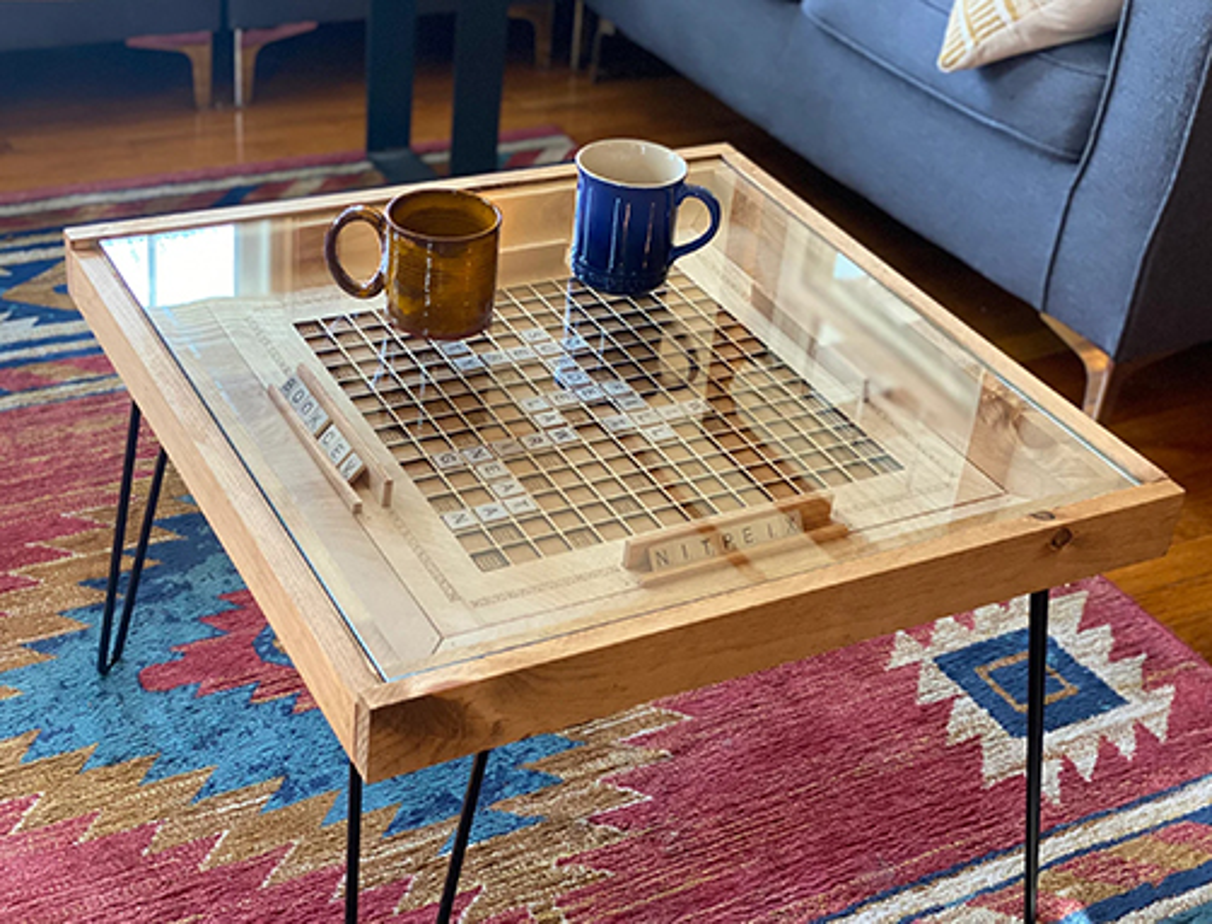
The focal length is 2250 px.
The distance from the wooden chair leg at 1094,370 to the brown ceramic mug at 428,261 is 0.92 m.
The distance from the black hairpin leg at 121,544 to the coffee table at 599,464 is 0.46 m.
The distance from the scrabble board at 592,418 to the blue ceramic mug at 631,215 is 0.18 m.
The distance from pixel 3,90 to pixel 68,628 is 1.18 m.
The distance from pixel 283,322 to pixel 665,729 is 0.46 m.
